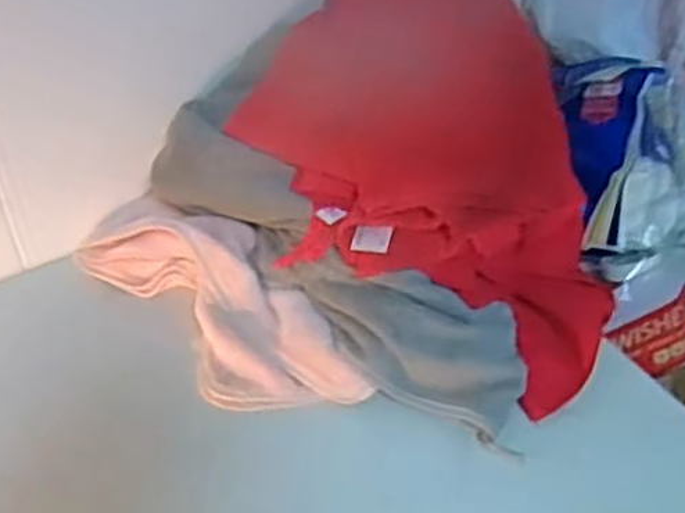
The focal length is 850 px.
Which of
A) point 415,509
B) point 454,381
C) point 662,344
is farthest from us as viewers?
point 662,344

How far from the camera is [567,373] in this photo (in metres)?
0.684

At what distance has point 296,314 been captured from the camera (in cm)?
69.4

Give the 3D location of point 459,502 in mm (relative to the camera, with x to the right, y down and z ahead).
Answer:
(80, 173, 608)

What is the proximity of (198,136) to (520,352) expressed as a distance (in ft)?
1.039

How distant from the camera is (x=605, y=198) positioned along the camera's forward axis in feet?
2.596

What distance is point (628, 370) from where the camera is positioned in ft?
2.252

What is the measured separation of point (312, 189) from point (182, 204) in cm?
13.6

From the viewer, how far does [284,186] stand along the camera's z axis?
0.687 meters

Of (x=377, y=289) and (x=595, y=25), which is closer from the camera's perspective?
(x=377, y=289)

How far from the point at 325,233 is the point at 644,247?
0.977 feet

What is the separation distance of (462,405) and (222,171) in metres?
0.269

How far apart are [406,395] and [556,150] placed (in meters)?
0.230

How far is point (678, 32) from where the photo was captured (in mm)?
850

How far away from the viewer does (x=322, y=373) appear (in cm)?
67.0

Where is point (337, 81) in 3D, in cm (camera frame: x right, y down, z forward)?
(-0.6, -14.1, 70.7)

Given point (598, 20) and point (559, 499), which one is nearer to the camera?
point (559, 499)

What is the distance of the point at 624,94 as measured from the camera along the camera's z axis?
0.783 m

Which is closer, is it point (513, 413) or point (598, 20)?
point (513, 413)

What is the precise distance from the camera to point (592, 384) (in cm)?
67.7

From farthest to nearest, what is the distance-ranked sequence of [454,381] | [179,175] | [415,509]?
1. [179,175]
2. [454,381]
3. [415,509]

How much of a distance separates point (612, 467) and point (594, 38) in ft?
1.458

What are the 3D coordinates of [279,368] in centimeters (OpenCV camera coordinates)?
(-5.1, 8.9, 67.5)
